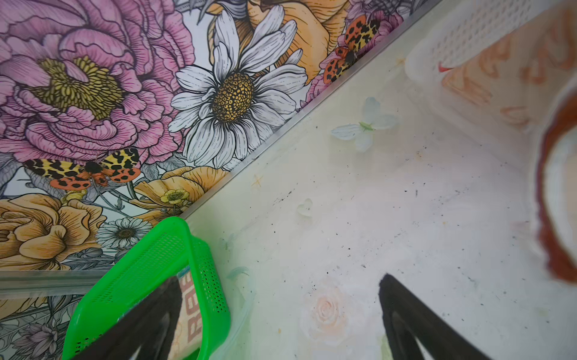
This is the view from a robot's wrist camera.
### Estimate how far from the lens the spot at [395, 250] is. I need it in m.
0.301 m.

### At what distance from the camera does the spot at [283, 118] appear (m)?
It's roughly 0.501 m from the lens.

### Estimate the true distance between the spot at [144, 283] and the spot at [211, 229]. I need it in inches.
Roughly 8.0 in.

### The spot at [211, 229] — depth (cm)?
Maybe 48.0 cm.

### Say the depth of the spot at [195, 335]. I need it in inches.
I'd say 13.8 in.

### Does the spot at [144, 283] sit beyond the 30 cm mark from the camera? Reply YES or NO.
YES

